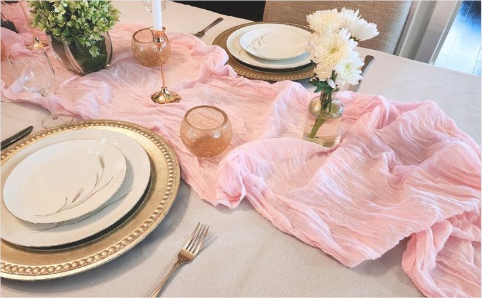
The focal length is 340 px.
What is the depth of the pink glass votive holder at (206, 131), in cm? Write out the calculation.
Endpoints: (179, 131), (232, 131)
Real size ≈ 10.1 cm
Size in pixels = 232 − 179 = 53 px
Distance from the camera = focal length × real size ÷ size in pixels = 340 × 10.1 ÷ 53 = 64.8 cm
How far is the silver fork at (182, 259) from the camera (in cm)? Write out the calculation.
Endpoints: (204, 223), (154, 297)
Real size ≈ 14.0 cm
Size in pixels = √((204 − 154)² + (297 − 223)²) = 89 px
Distance from the camera = focal length × real size ÷ size in pixels = 340 × 14.0 ÷ 89 = 53.5 cm
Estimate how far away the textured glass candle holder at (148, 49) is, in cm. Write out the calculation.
Endpoints: (131, 46), (170, 46)
Real size ≈ 10.7 cm
Size in pixels = 170 − 131 = 39 px
Distance from the camera = focal length × real size ÷ size in pixels = 340 × 10.7 ÷ 39 = 93.3 cm
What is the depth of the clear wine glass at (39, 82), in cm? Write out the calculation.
Endpoints: (23, 47), (59, 125)
Real size ≈ 18.4 cm
Size in pixels = √((59 − 23)² + (125 − 47)²) = 86 px
Distance from the camera = focal length × real size ÷ size in pixels = 340 × 18.4 ÷ 86 = 72.7 cm
